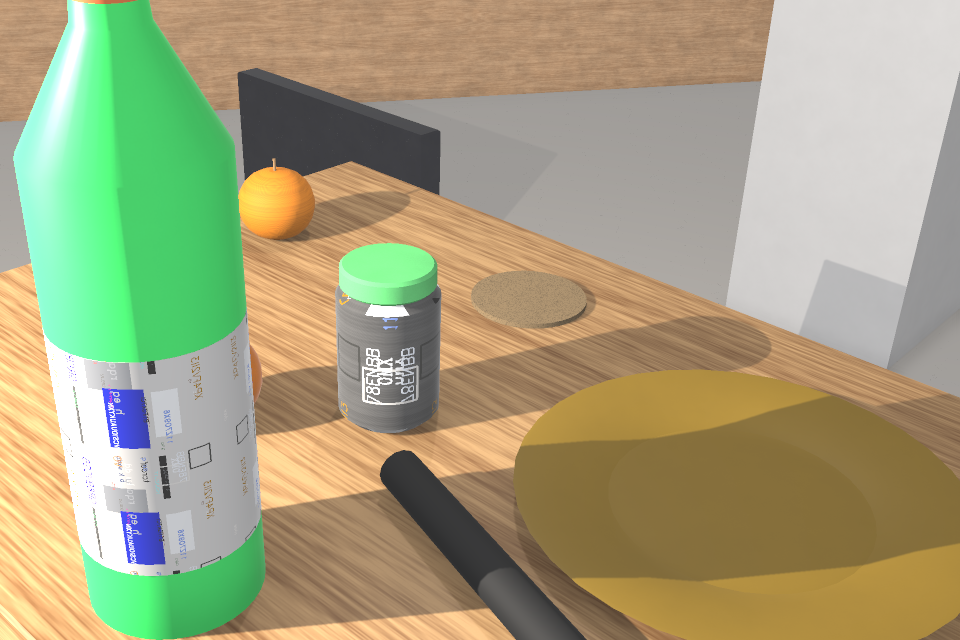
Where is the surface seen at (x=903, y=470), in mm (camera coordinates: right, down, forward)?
(251, 89, 660)

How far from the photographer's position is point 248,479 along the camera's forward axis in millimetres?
529

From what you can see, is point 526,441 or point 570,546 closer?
point 570,546

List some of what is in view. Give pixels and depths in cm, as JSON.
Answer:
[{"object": "coaster", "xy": [528, 299], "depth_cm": 85.2}]

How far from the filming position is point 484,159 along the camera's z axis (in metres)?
3.402

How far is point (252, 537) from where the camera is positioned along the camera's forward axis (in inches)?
21.49

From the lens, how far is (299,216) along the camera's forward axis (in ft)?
3.007

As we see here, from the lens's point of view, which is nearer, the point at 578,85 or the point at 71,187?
the point at 71,187

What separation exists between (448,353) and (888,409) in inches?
11.79

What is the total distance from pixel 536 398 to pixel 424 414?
0.276 feet

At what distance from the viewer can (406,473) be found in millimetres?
618

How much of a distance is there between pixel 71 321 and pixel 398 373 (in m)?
0.245

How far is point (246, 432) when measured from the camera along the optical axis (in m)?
0.518

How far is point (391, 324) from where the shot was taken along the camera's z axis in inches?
25.64

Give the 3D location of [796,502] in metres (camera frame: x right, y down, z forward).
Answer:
(0.182, 0.105, 0.641)

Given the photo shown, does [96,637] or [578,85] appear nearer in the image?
[96,637]

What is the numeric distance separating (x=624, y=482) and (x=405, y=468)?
0.131 metres

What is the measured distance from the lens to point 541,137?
11.810ft
